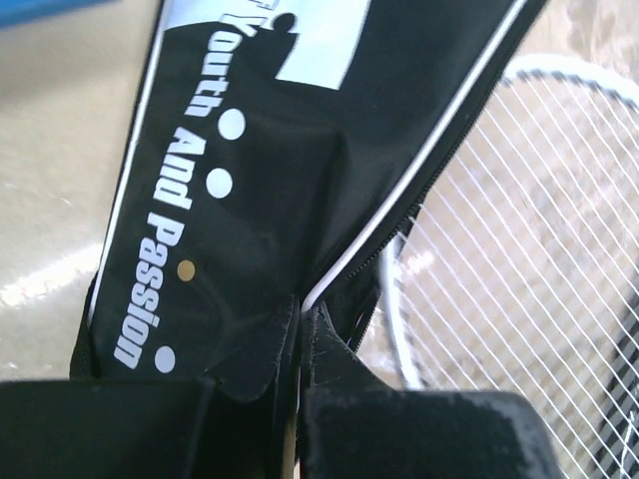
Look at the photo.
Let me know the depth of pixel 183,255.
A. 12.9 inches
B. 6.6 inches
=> B.
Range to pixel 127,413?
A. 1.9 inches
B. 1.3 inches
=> B.
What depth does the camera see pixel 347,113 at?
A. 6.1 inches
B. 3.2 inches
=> A.
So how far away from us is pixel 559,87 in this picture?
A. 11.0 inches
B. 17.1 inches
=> A.
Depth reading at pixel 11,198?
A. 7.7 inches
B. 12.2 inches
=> A.
